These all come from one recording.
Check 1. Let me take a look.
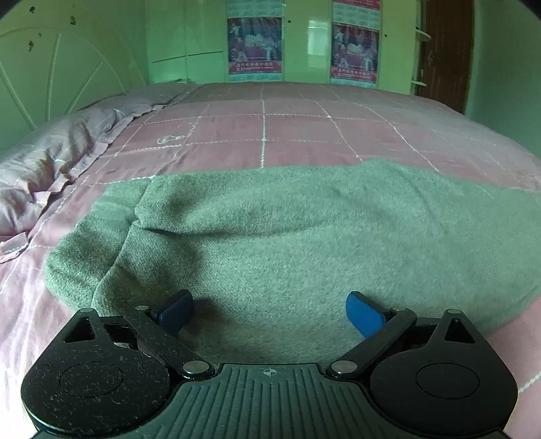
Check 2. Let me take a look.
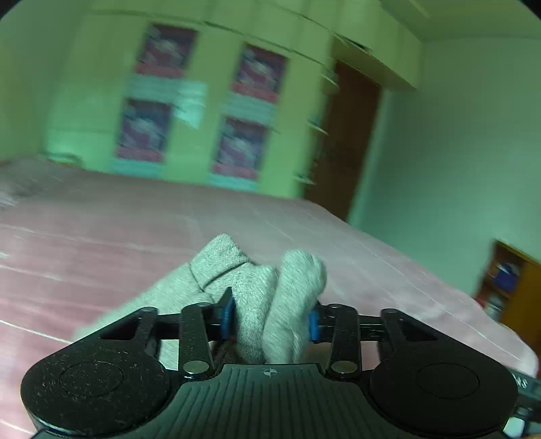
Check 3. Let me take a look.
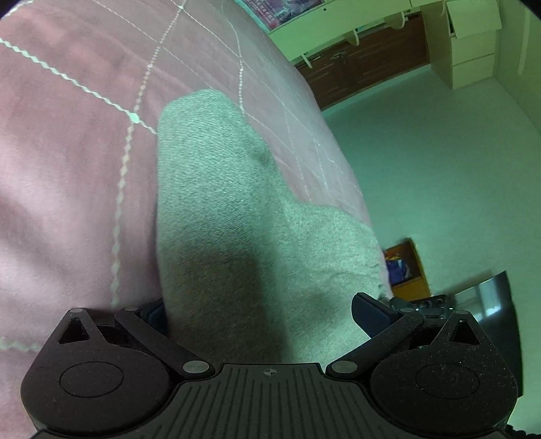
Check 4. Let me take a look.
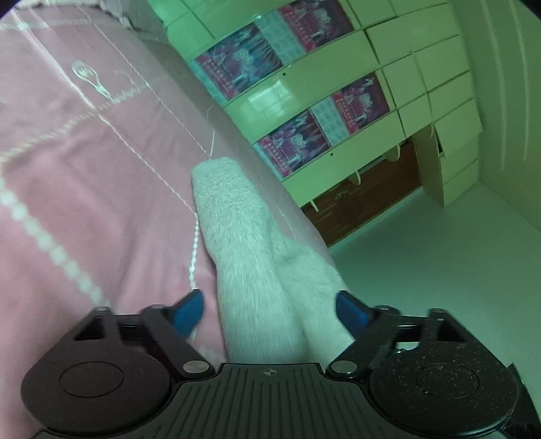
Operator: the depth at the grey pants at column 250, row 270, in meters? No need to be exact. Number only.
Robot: 0.16
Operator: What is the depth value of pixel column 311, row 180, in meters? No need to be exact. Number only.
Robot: 2.07
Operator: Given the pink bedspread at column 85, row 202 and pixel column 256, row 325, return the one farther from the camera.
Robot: pixel column 256, row 325
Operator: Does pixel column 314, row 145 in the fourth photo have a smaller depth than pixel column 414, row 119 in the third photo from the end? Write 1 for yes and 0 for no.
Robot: 1
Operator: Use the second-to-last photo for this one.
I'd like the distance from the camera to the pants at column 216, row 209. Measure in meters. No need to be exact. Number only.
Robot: 0.12
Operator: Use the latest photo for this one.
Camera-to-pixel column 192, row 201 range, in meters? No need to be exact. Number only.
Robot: 0.23
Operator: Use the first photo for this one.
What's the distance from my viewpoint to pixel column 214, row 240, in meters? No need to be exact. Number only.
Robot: 0.20
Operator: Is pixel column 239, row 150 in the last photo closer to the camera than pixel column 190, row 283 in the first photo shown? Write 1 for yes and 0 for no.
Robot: 0
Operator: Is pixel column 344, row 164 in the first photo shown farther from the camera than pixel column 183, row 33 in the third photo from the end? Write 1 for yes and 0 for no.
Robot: 0
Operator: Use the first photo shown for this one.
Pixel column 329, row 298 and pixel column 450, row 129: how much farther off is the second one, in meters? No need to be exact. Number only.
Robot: 0.45
